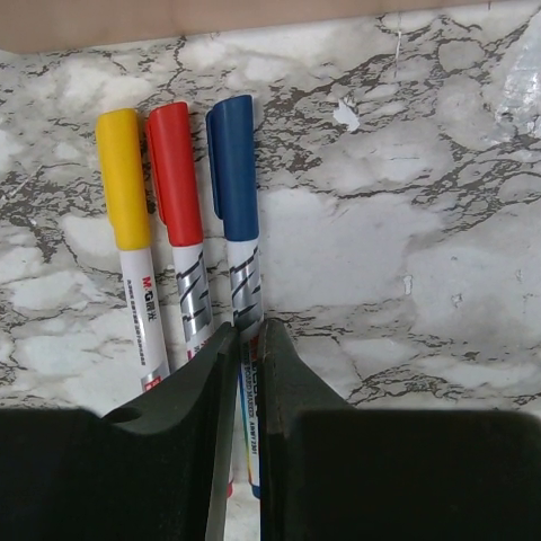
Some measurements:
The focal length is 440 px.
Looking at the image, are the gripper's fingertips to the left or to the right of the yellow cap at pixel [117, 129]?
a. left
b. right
b. right

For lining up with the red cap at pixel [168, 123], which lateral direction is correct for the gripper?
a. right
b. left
b. left

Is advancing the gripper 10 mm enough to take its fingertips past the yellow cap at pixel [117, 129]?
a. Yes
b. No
b. No

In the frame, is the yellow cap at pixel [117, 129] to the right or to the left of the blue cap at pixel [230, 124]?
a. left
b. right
a. left

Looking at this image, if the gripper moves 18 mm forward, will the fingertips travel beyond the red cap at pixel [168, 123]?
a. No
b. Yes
a. No

